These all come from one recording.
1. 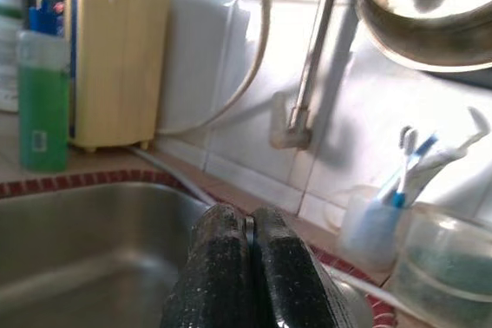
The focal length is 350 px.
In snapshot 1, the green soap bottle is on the left.
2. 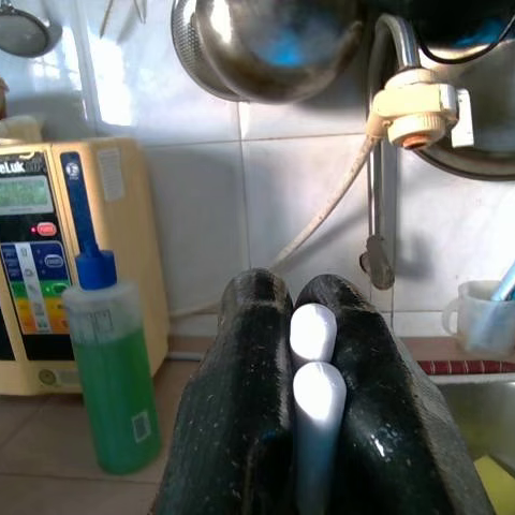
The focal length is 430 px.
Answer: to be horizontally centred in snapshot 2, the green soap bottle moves right.
